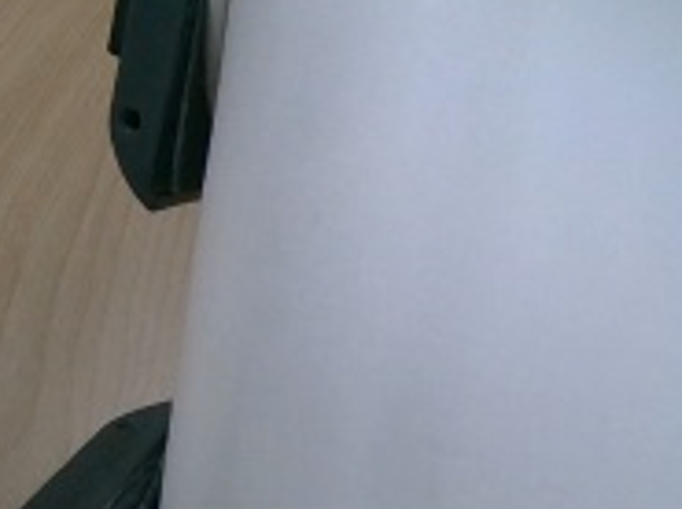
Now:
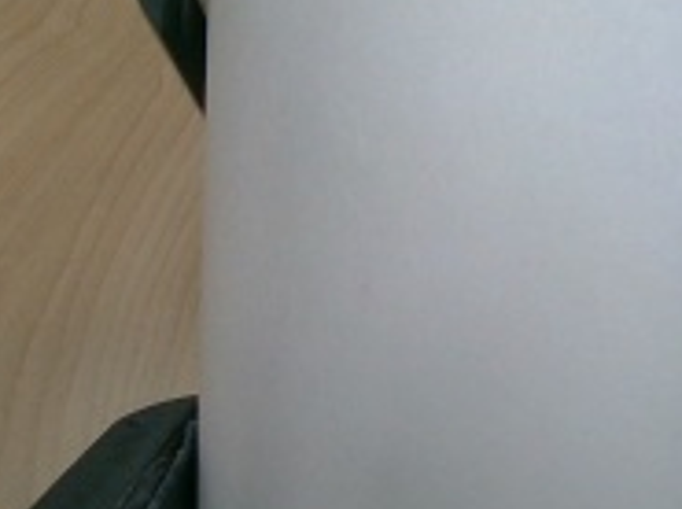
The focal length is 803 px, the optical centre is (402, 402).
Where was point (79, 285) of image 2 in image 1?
[107, 217]
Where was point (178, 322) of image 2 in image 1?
hidden
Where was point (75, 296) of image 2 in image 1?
[103, 229]
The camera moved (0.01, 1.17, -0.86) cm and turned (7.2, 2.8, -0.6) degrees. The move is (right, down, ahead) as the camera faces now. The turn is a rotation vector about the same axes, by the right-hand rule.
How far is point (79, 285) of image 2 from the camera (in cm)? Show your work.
Same point in image 1: (107, 217)
Lens distortion: small
With the camera's turn undone = (107, 217) rotated by (-7.2, -2.8, 0.6) degrees = (70, 315)
Parallax in y = 315 - 285 = 30 px
Pixels from centre = 315 - 402 = -87 px
Depth = (focal length * move down - pixels from centre * move ahead) / parallax = (803 * 1.17 - (-87) * (-0.86)) / 30 = (939.51 - 74.82) / 30 = 864.69 / 30 = 28.8 cm
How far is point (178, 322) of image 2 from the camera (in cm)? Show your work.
Same point in image 1: hidden, so can't triangulate
Depth by eye ≈ 28.8 cm
